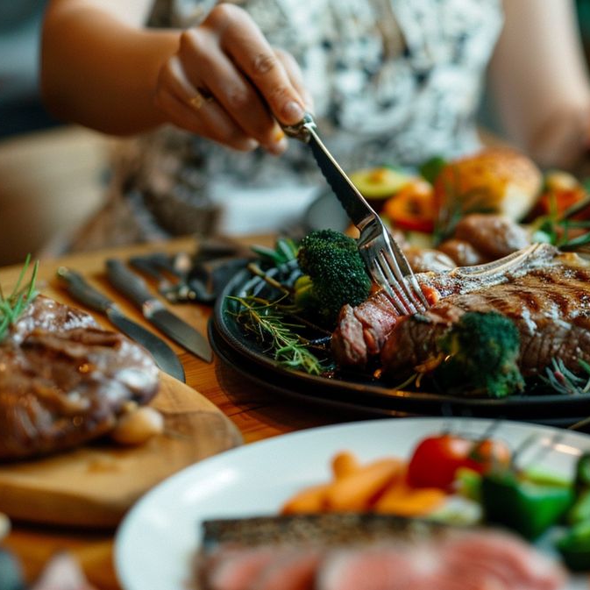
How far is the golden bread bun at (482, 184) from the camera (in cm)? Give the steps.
Endpoints: (438, 174), (541, 190)
Real size ≈ 8.2 cm
Apparent size = √((541 − 438)² + (190 − 174)²) = 104 px
Focal length ≈ 1590 px
Depth = focal length × real size / apparent size = 1590 × 8.2 / 104 = 125.4 cm
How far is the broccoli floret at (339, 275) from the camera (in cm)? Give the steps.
Endpoints: (306, 235), (338, 316)
Real size ≈ 5.3 cm
Apparent size = √((338 − 306)² + (316 − 235)²) = 87 px
Depth = focal length × real size / apparent size = 1590 × 5.3 / 87 = 96.9 cm
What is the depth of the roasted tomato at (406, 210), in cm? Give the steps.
Endpoints: (381, 212), (438, 212)
Real size ≈ 4.5 cm
Apparent size = 438 − 381 = 57 px
Depth = focal length × real size / apparent size = 1590 × 4.5 / 57 = 125.5 cm
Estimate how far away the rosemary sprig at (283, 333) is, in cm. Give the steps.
Endpoints: (240, 296), (316, 375)
Real size ≈ 6.6 cm
Apparent size = √((316 − 240)² + (375 − 296)²) = 110 px
Depth = focal length × real size / apparent size = 1590 × 6.6 / 110 = 95.4 cm
